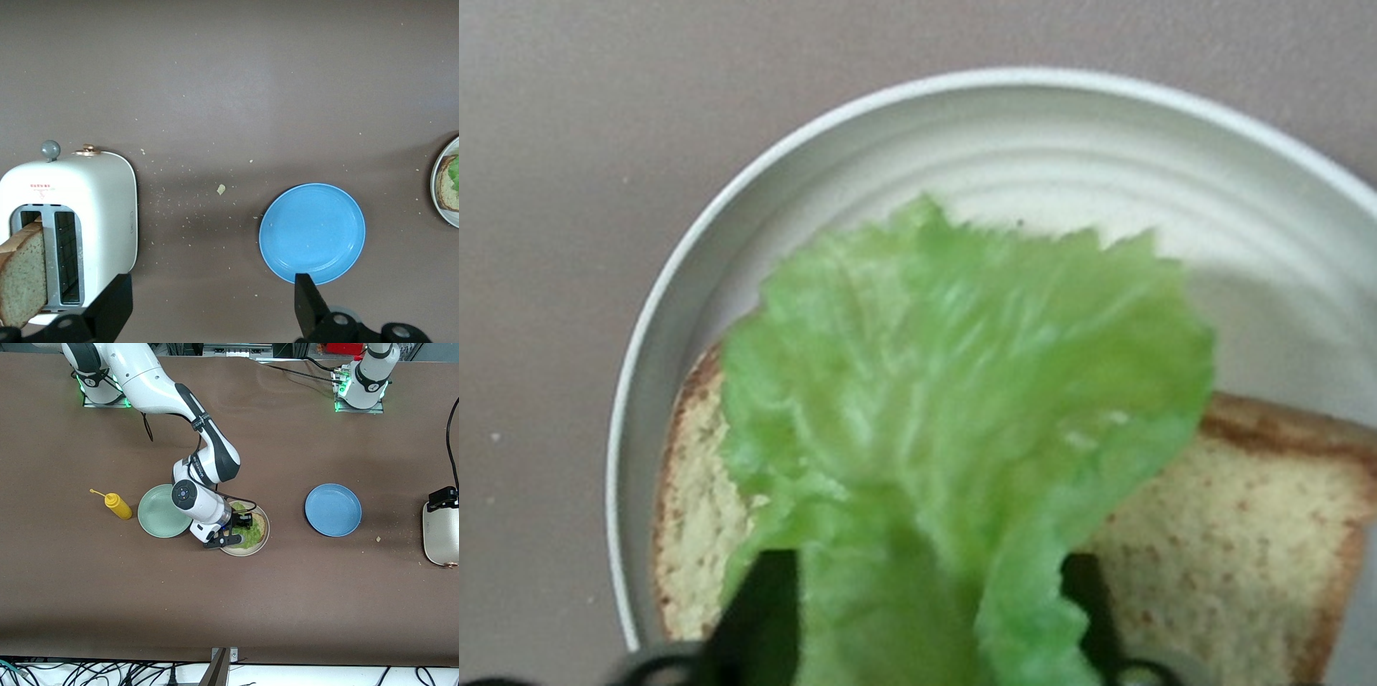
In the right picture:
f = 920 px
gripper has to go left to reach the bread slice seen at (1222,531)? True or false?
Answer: false
